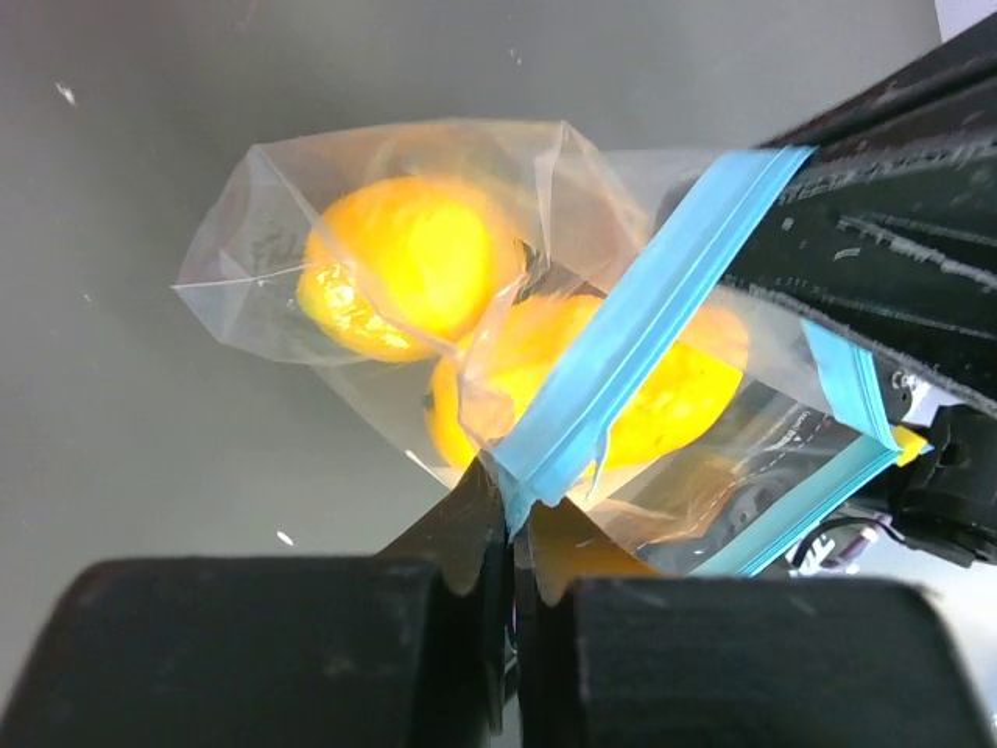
Query: When the teal zip strip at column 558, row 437 is spotted before the large orange-yellow fruit at column 390, row 225 during a straight side-to-side glance across the photo, toward which side, right or left, is the glance moving?
Result: left
Query: If a loop walks image rows from top to bottom, which of the large orange-yellow fruit at column 390, row 225 or the teal zip strip does it hit first?
Result: the large orange-yellow fruit
Query: To help a person at the camera spot the large orange-yellow fruit at column 390, row 225, should I tell them it's right or left of the teal zip strip?
Result: left
Query: If the large orange-yellow fruit at column 390, row 225 were perfectly sharp in this shot, would any blur on the teal zip strip come from it being in front of the focus or behind the focus?
Result: in front of the focus
